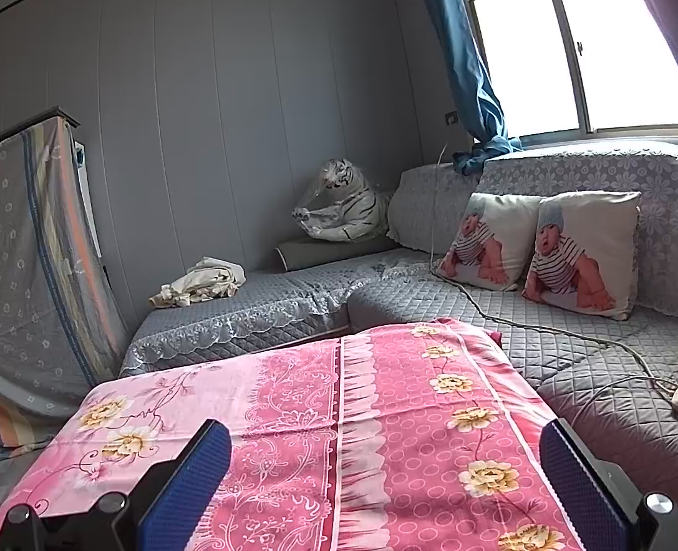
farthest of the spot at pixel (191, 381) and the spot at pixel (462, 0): spot at pixel (462, 0)
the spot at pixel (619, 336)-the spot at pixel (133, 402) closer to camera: spot at pixel (133, 402)
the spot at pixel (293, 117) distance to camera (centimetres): 238
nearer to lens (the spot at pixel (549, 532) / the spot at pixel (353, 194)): spot at pixel (549, 532)
